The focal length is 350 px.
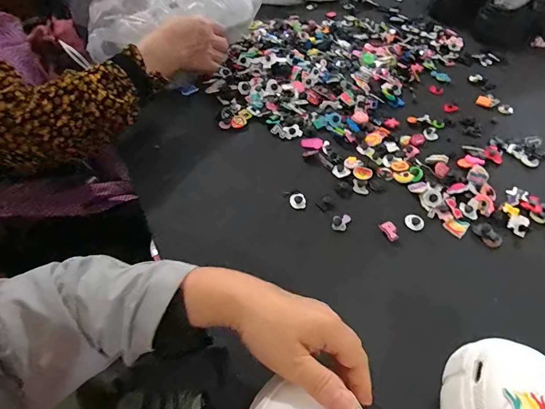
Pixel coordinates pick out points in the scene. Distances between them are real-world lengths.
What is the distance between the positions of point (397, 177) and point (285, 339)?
32.9cm

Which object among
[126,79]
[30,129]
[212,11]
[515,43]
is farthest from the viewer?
[515,43]

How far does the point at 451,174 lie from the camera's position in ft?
1.655

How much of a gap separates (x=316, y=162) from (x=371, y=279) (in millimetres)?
185

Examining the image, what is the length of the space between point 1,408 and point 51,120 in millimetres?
296

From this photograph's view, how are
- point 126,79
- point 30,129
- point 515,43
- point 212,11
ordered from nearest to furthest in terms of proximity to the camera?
point 30,129
point 126,79
point 212,11
point 515,43

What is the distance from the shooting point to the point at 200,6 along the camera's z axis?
0.587 meters

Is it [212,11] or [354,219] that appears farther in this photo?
[212,11]

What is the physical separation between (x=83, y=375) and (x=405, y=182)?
16.85 inches

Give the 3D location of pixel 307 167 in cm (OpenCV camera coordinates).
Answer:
(5.2, -5.4, 51.3)

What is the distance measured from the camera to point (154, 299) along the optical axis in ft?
0.869

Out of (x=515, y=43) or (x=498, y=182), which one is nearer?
(x=498, y=182)

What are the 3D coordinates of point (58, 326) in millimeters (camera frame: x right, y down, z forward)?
(-150, 86, 262)

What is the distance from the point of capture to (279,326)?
0.255 meters

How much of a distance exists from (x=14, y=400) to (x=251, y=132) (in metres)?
0.418

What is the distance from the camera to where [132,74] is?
481 mm

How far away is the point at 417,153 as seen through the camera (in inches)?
21.01

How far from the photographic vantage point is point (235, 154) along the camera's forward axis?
20.82 inches

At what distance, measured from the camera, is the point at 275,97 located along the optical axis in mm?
611

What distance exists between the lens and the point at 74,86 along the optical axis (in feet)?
1.425

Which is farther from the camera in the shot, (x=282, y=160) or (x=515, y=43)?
(x=515, y=43)

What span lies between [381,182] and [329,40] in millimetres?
401

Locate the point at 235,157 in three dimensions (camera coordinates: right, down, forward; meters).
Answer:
(-0.052, -0.069, 0.525)
